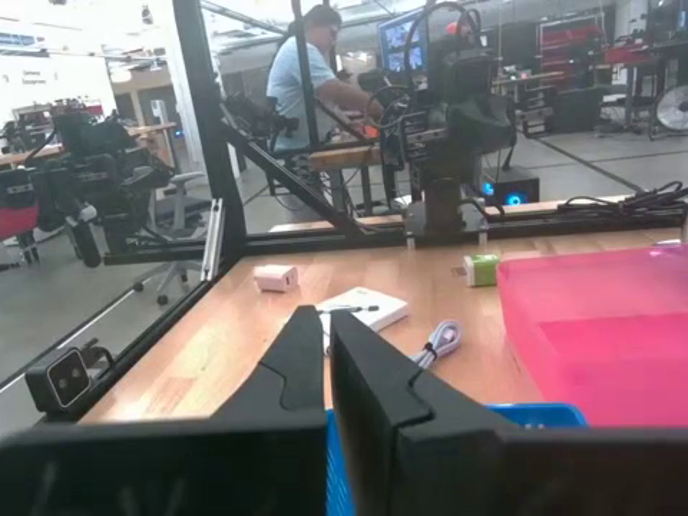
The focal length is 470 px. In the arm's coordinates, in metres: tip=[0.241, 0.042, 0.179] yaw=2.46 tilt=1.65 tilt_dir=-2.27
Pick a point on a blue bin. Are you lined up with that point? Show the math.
Blue bin: pixel (531, 414)
Spot straight below the gripper: below the image
Gap right in the image ≈ 0.108 m
Gap up in the image ≈ 0.137 m
Image right, in the arm's axes = (cos(yaw), sin(yaw)) = (cos(2.46), sin(2.46)) = (-0.777, 0.630)
Image up, in the arm's axes = (-sin(yaw), cos(yaw)) = (-0.630, -0.777)
Move = gap right × image right + gap up × image up = 0.108 × (-0.777, 0.630) + 0.137 × (-0.630, -0.777) = (-0.170, -0.038) m
Target = tip + move = (0.241, 0.042) + (-0.170, -0.038) = (0.071, 0.004) m
Distance to move = √((-0.170)² + (-0.038)²) = 0.174 m
Lined up (within 0.02 m)? 0.174 ≥ 0.02, so no
